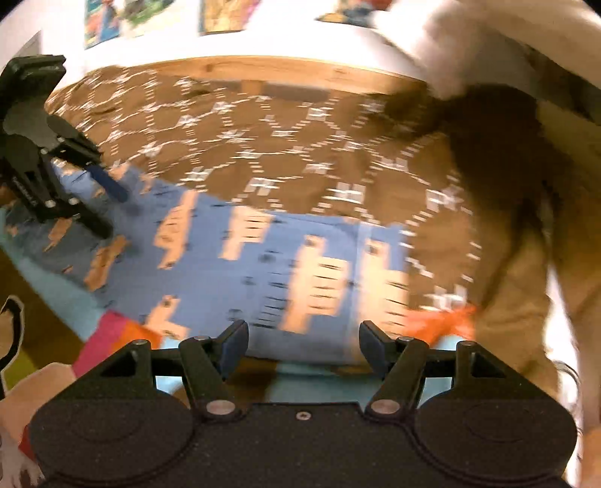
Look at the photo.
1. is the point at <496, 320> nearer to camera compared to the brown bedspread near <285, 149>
Yes.
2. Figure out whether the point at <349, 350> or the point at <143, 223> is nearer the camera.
The point at <349, 350>.
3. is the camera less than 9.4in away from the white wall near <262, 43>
No.
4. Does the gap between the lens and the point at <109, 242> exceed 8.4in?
Yes.
